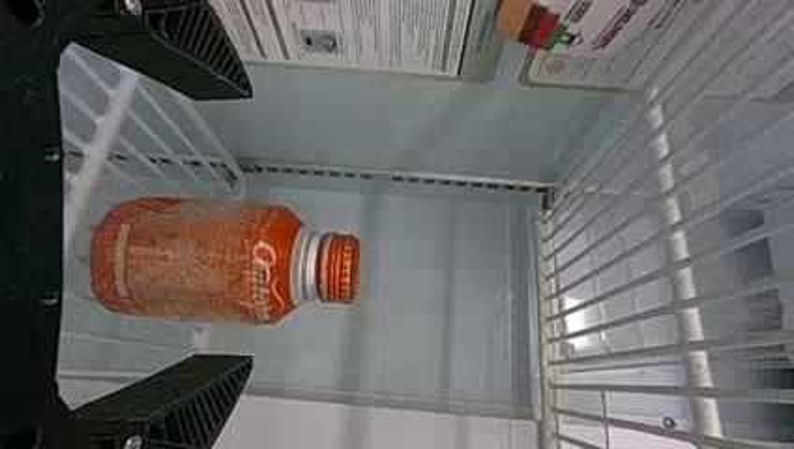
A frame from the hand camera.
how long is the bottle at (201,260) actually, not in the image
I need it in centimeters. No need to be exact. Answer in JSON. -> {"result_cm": 13}
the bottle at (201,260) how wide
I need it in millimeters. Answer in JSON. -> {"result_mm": 62}
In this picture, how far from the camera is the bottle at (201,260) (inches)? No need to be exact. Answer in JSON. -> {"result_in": 8}
